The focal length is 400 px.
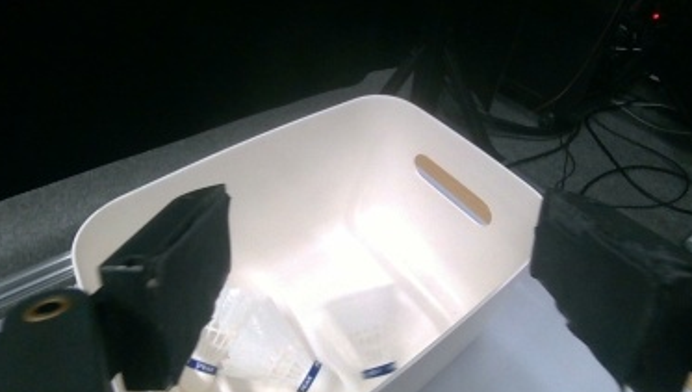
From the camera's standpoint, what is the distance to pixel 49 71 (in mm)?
981

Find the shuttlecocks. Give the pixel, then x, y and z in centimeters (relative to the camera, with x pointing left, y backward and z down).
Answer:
(258, 361), at (6.6, -30.6, 12.6)

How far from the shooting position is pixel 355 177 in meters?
0.39

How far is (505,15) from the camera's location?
1.28m

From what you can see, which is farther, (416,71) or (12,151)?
(416,71)

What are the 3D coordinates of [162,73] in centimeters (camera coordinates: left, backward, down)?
(53.4, -115.2, -35.6)

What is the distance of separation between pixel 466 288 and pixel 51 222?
131.2 cm

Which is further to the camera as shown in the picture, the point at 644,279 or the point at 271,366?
the point at 271,366

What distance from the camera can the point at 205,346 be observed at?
11.83 inches

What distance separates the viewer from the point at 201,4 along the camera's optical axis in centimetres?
110.5

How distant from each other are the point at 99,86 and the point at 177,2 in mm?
309

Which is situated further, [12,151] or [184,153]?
[184,153]

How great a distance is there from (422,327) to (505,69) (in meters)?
1.25

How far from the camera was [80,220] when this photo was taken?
3.968ft

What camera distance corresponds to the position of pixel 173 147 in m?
1.43

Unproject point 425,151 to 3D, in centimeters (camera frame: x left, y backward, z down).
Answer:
(-6.5, -33.2, -3.7)

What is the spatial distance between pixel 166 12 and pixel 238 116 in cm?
41.5

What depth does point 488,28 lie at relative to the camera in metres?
1.33
